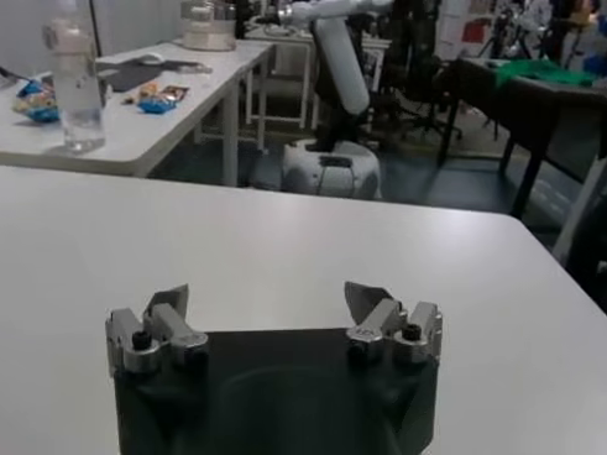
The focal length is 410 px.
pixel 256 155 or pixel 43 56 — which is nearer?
pixel 43 56

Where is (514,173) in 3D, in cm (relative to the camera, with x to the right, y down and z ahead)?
(156.1, -39.7, 313.1)

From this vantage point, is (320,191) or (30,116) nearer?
(30,116)

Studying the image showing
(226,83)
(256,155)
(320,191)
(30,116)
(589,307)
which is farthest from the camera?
(256,155)

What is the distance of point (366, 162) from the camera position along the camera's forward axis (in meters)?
2.318

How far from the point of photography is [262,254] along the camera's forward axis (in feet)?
1.539

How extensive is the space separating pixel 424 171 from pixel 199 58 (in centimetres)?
184.1

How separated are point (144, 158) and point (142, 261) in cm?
33.5

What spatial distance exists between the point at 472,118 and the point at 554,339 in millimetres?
4565

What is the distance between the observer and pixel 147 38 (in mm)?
3571

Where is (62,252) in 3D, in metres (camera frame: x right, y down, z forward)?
(-0.264, 0.028, 0.430)

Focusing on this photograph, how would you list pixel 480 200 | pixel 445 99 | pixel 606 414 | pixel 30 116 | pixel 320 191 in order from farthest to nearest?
pixel 445 99 > pixel 480 200 > pixel 320 191 > pixel 30 116 > pixel 606 414

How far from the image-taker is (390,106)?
3.485 metres

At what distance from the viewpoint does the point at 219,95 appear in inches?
51.99

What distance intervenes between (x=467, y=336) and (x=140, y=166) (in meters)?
0.575

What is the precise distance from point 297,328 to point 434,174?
2.812 m

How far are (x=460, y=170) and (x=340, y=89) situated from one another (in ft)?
4.568

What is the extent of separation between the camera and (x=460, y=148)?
354.8 cm

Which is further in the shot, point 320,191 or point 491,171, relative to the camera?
point 491,171

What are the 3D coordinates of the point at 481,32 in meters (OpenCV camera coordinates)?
(1.994, -2.187, 4.737)

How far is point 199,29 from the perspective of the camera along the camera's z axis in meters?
2.040

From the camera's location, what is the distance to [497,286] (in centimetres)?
46.5

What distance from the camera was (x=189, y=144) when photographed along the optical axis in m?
3.151
